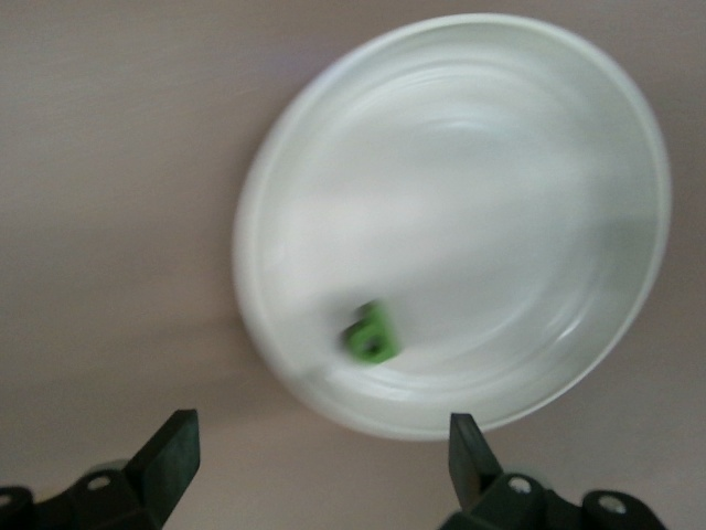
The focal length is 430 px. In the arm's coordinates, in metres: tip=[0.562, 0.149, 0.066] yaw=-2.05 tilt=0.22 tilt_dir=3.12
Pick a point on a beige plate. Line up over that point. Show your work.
Beige plate: pixel (552, 165)
Spot straight below the gripper: (322, 347)
Error right in the picture ≈ 0.115 m
Error up in the picture ≈ 0.090 m
Picture right, in the arm's axes = (cos(yaw), sin(yaw)) = (cos(-2.05), sin(-2.05)) = (-0.461, -0.887)
Picture up, in the arm's axes = (-sin(yaw), cos(yaw)) = (0.887, -0.461)
Move = error right · picture right + error up · picture up = 0.115 · (-0.461, -0.887) + 0.090 · (0.887, -0.461) = (0.027, -0.143) m
Target = tip + move = (0.562, 0.149) + (0.027, -0.143) = (0.589, 0.006) m
Distance to move = √(0.027² + (-0.143)²) = 0.146 m
Lined up already (within 0.02 m)? 0.146 ≥ 0.02, so no
